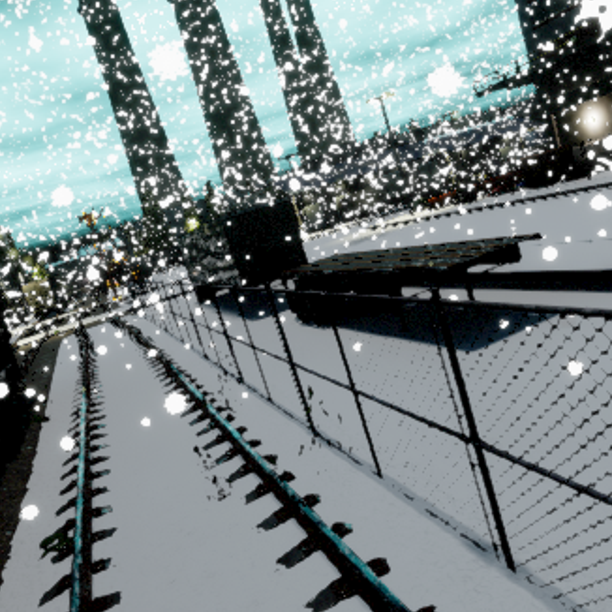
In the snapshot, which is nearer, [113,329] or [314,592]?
[314,592]

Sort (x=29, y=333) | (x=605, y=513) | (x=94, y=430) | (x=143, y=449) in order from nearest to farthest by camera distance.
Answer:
(x=605, y=513) < (x=143, y=449) < (x=94, y=430) < (x=29, y=333)

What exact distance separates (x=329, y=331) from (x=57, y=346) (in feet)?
69.2

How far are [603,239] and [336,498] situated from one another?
11.7m

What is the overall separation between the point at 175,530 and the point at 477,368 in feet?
17.8

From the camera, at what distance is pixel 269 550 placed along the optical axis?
216 inches

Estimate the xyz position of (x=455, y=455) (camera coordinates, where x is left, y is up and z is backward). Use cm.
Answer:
(-161, -160, -636)

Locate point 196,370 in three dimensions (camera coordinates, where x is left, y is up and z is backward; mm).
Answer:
(2559, -1533, -14379)

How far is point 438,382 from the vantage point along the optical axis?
9331 millimetres

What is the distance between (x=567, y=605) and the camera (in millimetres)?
3712

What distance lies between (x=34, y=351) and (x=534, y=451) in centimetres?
2972

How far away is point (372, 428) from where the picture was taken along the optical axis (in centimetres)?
779

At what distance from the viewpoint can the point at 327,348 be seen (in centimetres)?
1451

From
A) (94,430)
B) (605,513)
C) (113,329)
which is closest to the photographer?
(605,513)

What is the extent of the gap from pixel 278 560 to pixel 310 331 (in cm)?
1203

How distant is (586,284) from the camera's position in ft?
42.0

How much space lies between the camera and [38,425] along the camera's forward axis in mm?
14467

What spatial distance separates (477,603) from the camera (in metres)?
3.95

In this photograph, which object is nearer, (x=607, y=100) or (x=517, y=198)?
(x=517, y=198)

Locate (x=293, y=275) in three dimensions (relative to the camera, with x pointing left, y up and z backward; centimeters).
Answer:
(34, 95, -1862)

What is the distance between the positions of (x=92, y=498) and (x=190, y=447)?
149 centimetres

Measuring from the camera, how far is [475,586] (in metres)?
4.11

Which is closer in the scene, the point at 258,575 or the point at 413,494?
the point at 258,575
